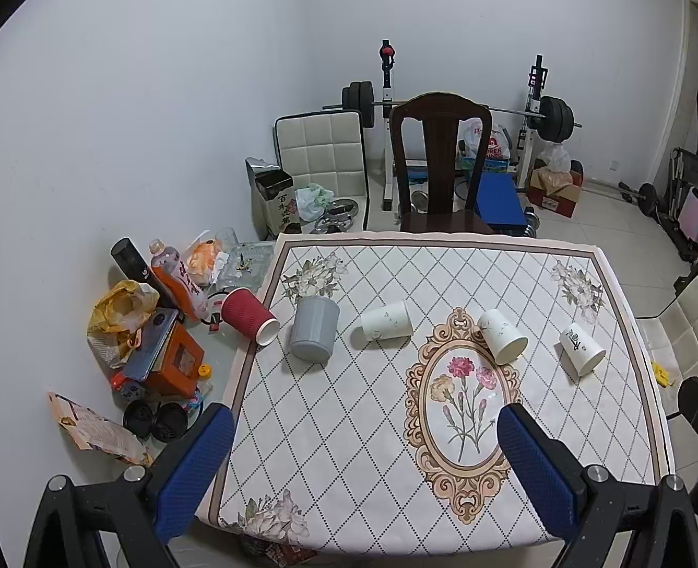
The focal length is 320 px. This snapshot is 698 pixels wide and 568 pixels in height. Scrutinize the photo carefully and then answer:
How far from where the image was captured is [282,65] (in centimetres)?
129.0

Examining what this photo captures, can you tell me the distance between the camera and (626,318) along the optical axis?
542 mm

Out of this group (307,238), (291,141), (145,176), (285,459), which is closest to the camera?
(285,459)

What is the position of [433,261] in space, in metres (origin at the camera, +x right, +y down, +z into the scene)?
(0.194, -0.055, 0.726)

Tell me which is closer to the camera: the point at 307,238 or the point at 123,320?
the point at 123,320

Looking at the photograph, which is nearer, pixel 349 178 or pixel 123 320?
pixel 123 320

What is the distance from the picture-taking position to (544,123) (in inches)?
63.34

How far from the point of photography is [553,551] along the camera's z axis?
2.210 ft

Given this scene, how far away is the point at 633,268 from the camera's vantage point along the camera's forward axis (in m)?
1.527

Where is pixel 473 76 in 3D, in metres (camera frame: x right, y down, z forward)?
(0.809, -1.420, 1.710)

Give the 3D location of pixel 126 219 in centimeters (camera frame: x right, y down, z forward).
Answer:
(-49.2, -15.2, 57.6)

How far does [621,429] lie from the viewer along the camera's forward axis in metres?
0.389

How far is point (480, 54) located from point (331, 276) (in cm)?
194.2

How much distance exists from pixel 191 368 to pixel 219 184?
62.9cm

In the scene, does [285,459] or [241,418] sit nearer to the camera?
[285,459]

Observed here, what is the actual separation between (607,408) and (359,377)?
1.619 feet

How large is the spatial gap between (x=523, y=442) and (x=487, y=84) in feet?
7.719

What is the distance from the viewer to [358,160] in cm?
137.9

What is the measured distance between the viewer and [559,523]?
0.055 metres

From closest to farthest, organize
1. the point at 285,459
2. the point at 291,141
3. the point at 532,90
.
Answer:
the point at 285,459
the point at 291,141
the point at 532,90

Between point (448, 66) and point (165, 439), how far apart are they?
2.332m

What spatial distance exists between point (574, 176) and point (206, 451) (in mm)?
2509

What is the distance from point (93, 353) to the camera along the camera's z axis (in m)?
0.484
